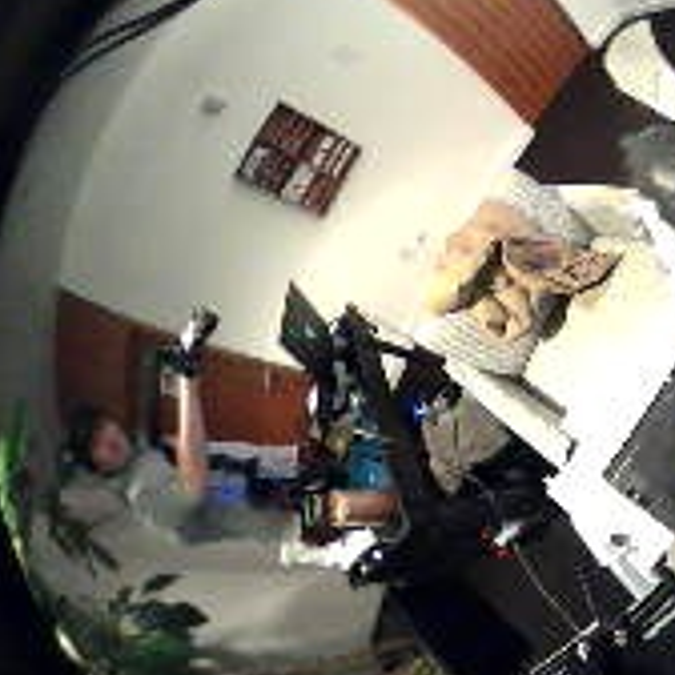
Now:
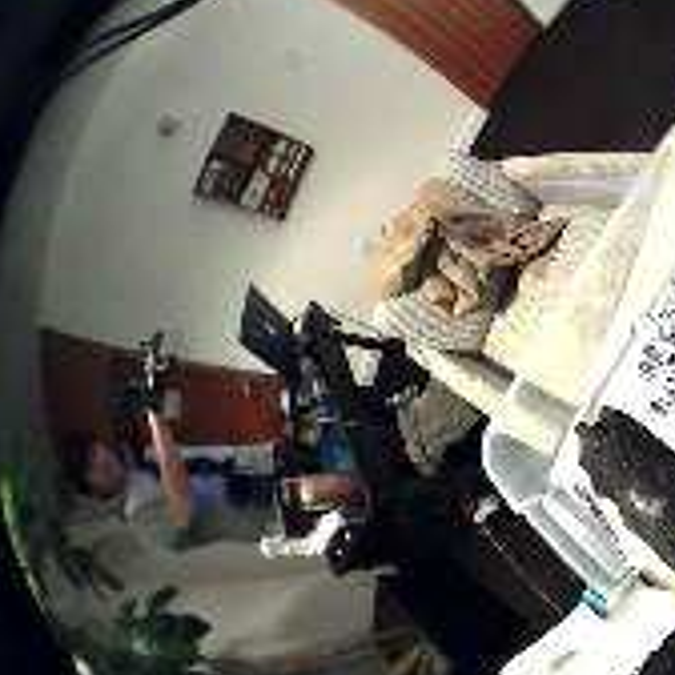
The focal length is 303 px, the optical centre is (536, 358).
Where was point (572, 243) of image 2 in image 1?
[624, 278]
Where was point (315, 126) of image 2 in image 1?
[363, 125]
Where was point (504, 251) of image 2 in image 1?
[557, 279]
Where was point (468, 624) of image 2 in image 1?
[470, 642]
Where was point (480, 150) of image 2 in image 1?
[526, 170]
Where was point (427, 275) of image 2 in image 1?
[480, 296]
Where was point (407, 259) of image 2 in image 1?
[464, 278]
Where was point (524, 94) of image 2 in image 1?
[568, 116]
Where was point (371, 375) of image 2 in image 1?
[396, 381]
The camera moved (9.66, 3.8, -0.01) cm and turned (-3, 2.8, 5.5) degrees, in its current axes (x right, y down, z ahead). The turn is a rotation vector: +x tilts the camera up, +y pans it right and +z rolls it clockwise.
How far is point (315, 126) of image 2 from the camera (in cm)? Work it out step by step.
Match in image 1: (363, 125)
Lens distortion: too large to triangulate
Estimated depth ≈ 138.3 cm
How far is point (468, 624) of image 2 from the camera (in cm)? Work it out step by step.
Match in image 1: (470, 642)
Lens distortion: too large to triangulate
Estimated depth ≈ 106.5 cm
